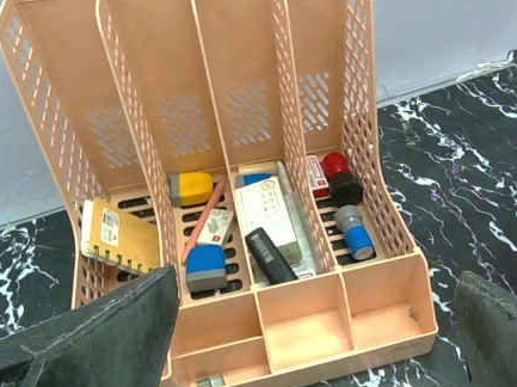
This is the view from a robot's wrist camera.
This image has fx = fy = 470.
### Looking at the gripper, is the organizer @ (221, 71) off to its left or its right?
For the organizer @ (221, 71), it's left.

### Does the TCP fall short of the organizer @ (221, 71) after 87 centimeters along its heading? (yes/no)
no

